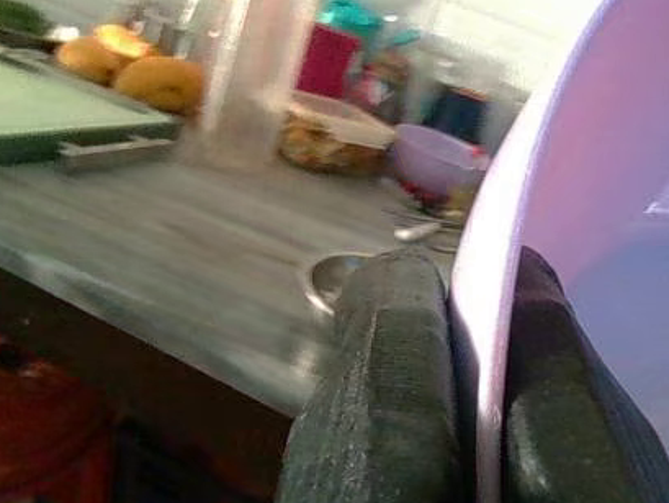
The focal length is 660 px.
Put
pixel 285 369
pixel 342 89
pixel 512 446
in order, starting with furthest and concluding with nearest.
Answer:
1. pixel 342 89
2. pixel 285 369
3. pixel 512 446

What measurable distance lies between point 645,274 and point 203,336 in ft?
0.947

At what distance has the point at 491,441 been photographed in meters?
0.061

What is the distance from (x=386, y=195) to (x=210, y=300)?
410 mm

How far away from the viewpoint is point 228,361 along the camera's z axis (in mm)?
372

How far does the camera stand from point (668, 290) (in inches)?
5.24

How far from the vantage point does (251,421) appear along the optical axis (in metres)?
0.374

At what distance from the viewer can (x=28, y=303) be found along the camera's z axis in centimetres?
41.3

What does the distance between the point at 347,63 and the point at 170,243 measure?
51.1cm

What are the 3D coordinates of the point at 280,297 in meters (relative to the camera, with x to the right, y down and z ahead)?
(-0.036, 0.031, 0.455)

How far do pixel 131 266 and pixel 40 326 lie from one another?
63 millimetres

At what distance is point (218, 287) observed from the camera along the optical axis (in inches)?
17.42

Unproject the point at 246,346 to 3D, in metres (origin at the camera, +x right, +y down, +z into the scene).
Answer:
(-0.050, 0.054, 0.387)

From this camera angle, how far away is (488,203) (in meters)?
0.076

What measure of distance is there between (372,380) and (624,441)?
2.3cm

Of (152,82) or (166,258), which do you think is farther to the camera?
(152,82)

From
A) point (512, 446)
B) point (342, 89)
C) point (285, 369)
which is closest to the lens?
point (512, 446)

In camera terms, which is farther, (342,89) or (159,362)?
(342,89)

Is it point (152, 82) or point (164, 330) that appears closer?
point (164, 330)

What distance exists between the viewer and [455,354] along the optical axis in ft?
0.232

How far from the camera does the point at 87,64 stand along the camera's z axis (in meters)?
0.769

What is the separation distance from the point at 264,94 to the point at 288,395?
0.382 m

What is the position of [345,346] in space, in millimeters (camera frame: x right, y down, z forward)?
(1, 10, 68)
